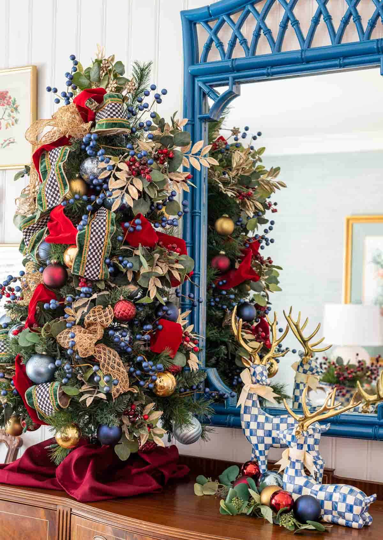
Question: please estimate depth for the eucalyptus sprig on table
I need it in metres.
Answer: Estimated at 2.2m.

Question: What's the real length of the standing reindeer figurine at (259, 387), longest dimension? I need it in metres.
Answer: 0.4m.

Question: In this picture, how far from the camera is the red velvet ribbon at (24, 387)? I need it in metres.
Answer: Roughly 2.3m from the viewpoint.

